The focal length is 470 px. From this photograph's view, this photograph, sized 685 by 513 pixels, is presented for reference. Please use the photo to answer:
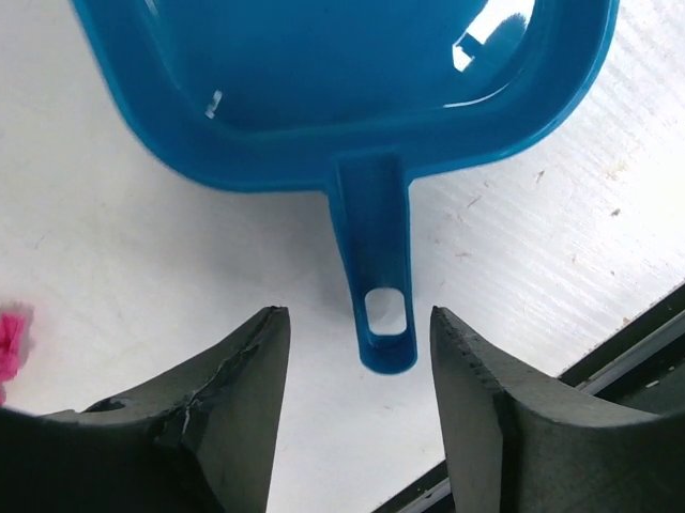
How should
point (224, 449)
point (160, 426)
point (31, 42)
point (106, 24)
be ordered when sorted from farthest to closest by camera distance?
point (31, 42), point (106, 24), point (224, 449), point (160, 426)

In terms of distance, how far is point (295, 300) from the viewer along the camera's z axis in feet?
0.557

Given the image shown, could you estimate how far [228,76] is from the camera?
0.425 ft

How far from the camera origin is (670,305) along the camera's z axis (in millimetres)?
162

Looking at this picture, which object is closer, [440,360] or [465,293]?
[440,360]

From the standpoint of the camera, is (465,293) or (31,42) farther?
(465,293)

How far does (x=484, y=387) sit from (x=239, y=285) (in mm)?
105

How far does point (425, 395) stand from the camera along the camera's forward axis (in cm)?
19.2

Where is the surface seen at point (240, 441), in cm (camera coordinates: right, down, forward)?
(-2.0, 3.7, 9.3)

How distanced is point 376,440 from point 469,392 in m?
0.127

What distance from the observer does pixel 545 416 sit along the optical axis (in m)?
0.063

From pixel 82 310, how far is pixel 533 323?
0.555ft

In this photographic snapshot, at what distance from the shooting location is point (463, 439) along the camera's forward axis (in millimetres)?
100

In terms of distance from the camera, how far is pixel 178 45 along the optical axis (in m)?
0.126

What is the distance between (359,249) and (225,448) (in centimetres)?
6.7

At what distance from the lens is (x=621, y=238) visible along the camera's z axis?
14.7cm

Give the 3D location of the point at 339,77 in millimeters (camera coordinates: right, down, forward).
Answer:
(-1, -49, 127)

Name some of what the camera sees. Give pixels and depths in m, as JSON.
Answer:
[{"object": "blue dustpan", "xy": [353, 87], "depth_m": 0.128}]
